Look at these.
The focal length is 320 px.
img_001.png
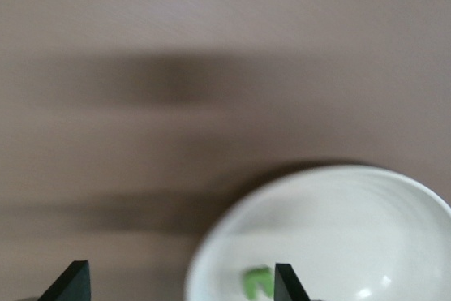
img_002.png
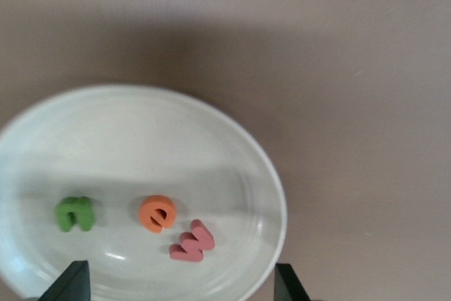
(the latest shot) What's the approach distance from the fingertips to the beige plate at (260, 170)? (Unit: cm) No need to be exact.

About 4 centimeters, forward only.

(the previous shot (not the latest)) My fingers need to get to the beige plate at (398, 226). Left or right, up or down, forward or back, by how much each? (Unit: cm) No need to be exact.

15 centimeters to the right, 0 centimeters up and 6 centimeters forward.

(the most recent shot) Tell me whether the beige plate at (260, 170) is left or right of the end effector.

Right, no doubt.

